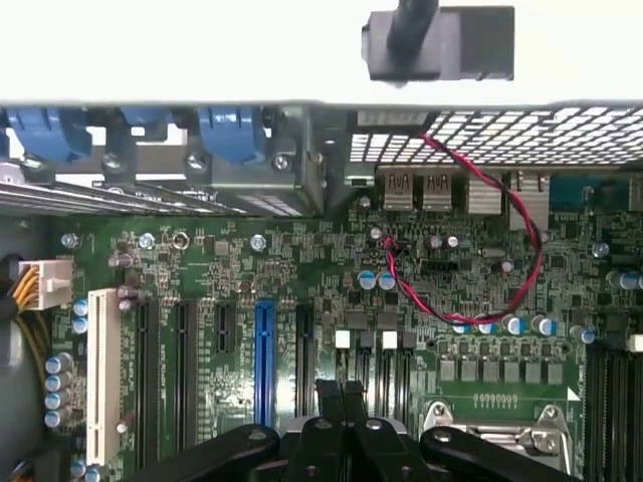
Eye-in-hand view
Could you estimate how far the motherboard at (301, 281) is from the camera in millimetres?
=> Around 202 mm.
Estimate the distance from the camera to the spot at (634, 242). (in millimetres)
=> The depth is 194 mm.
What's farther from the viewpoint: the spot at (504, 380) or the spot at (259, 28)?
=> That's the spot at (504, 380).
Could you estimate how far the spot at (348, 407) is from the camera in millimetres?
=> Its depth is about 126 mm.
